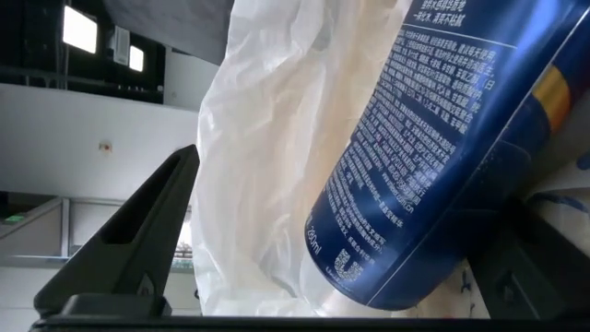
farther from viewpoint the surface at <157, 142> vs the surface at <230, 187> = the surface at <157, 142>
the surface at <306, 206> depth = 9 inches
spatial distance the surface at <157, 142> to the surface at <381, 17> = 135 inches
line length the surface at <199, 198> to the surface at <135, 162> = 136 inches
depth of the surface at <381, 17> = 7 inches
farthest of the surface at <135, 162> and the surface at <199, 198> = the surface at <135, 162>
camera depth of the surface at <323, 102> = 9 inches
